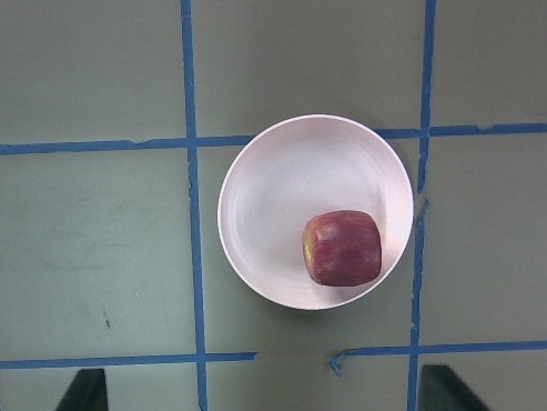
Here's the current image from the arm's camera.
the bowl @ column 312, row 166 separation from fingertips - 40 cm.
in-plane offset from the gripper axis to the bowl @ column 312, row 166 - 7 cm to the right, 5 cm up.
